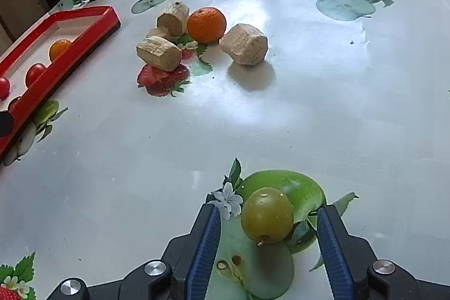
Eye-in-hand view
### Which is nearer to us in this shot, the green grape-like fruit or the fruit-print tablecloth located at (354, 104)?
the green grape-like fruit

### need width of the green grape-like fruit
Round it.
1 in

